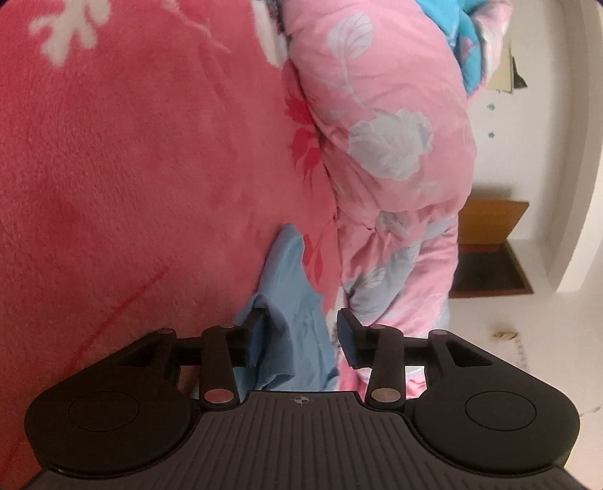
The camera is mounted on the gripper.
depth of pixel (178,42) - 95 millimetres
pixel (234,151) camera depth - 159 millimetres
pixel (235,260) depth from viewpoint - 159 millimetres
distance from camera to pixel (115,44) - 62 millimetres
